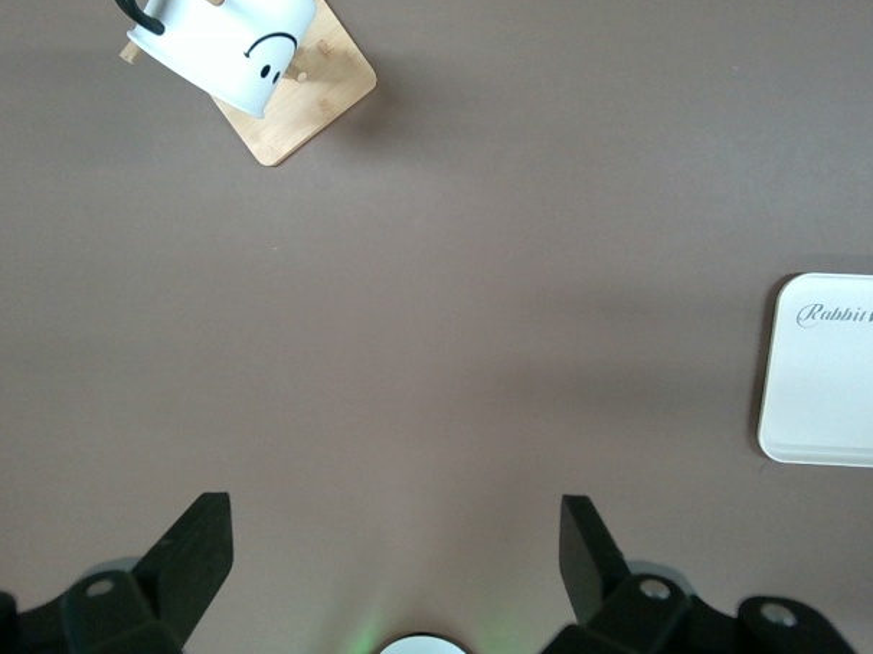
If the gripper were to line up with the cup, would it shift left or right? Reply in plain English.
Left, as far as I can tell.
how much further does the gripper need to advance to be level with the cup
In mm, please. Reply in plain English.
The cup: 193 mm.
